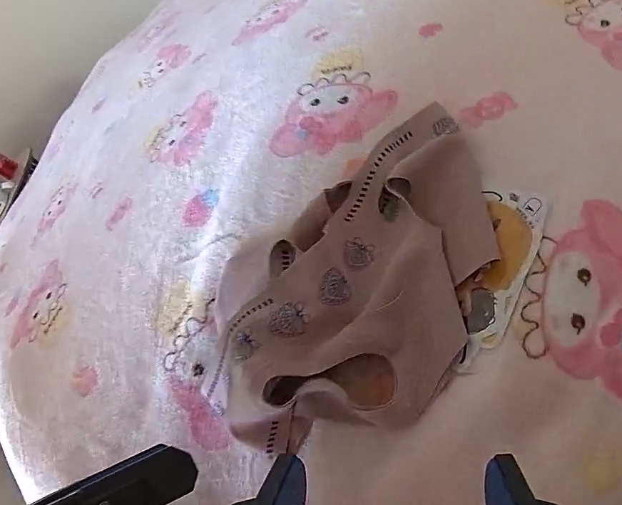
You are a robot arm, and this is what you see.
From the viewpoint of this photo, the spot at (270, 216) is 261 mm away.
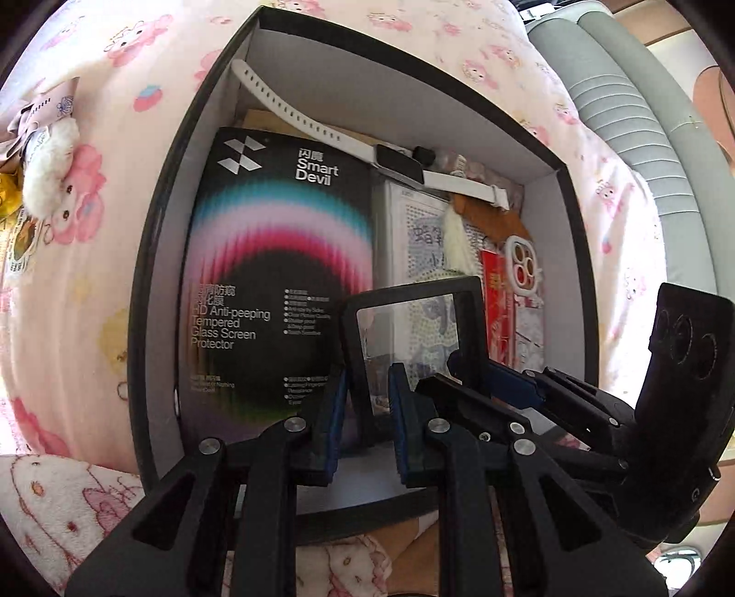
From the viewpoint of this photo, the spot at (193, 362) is 111 mm away.
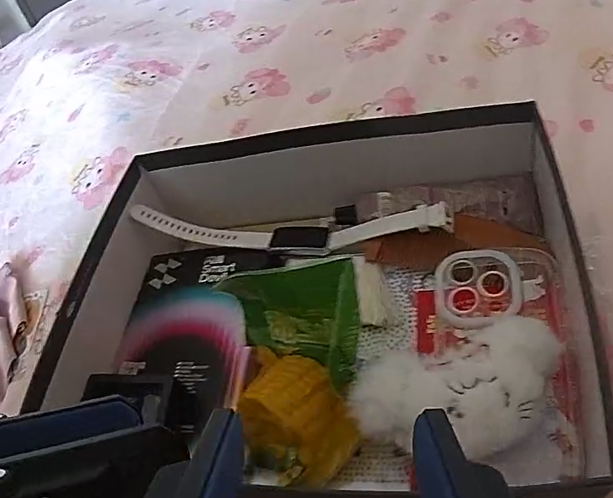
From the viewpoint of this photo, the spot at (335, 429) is 235 mm away.
